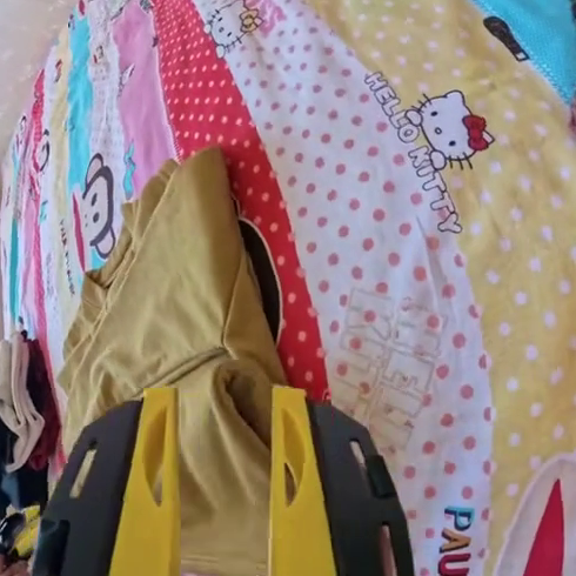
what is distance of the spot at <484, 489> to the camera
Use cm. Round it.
approx. 18 cm
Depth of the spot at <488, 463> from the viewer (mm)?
approx. 184 mm
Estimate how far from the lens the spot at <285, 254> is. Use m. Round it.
approx. 0.30 m
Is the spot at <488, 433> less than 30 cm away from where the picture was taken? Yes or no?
yes
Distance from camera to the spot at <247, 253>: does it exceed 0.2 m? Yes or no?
yes
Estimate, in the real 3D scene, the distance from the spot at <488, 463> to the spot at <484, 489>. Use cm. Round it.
approx. 2 cm
